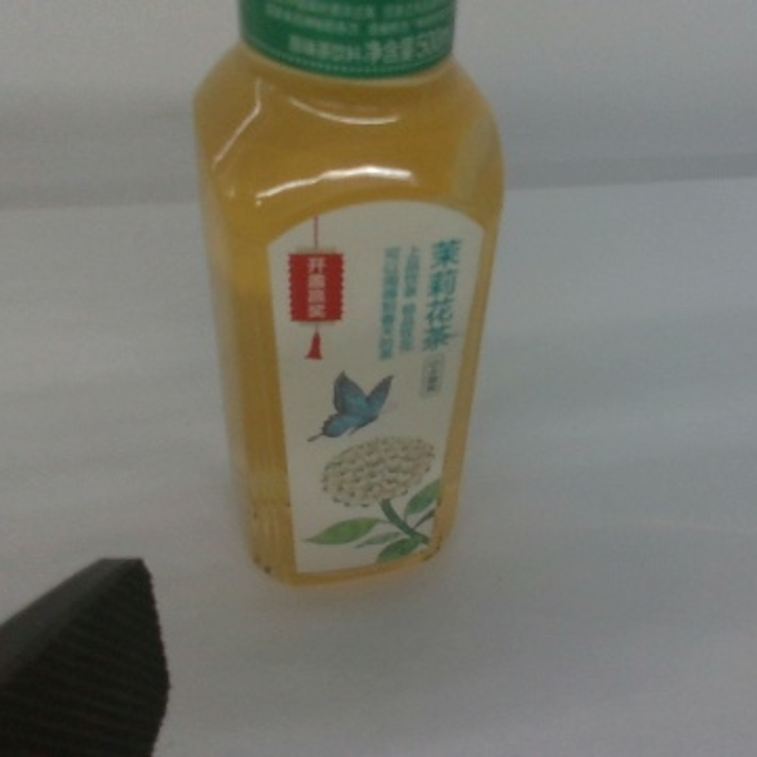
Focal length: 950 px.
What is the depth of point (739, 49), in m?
0.474
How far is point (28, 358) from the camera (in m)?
0.320
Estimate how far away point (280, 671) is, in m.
0.254
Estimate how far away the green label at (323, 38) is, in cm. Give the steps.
Physical size ≈ 3.8 cm
Endpoints: (244, 38), (451, 38)
Apparent size = 451 - 244 = 207 px
Depth = focal length × physical size / apparent size = 950 × 3.8 / 207 = 17.4 cm
